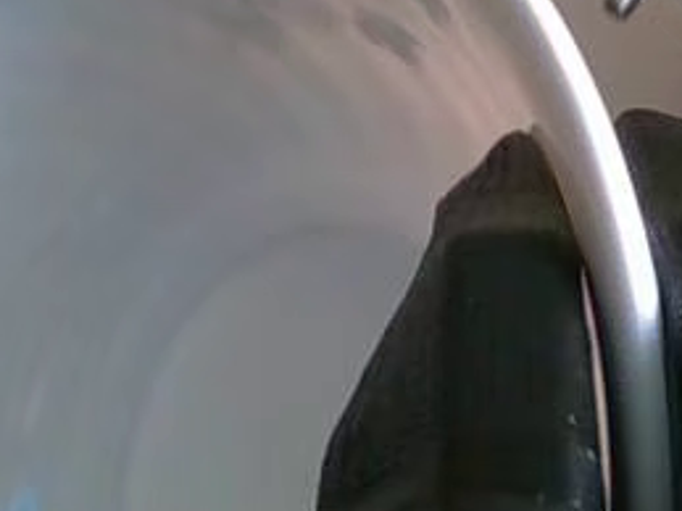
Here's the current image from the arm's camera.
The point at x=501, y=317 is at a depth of 0.064 m.
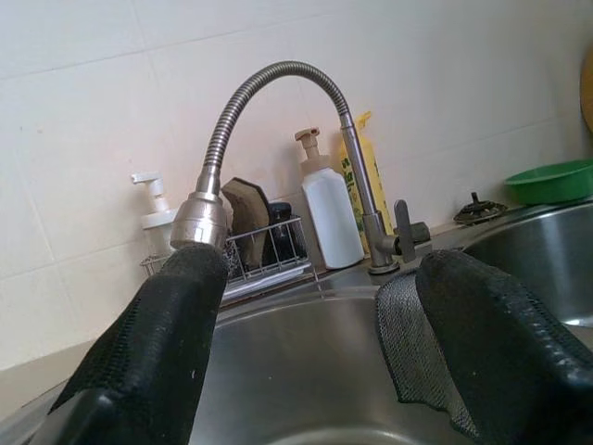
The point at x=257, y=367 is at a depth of 0.431 m.
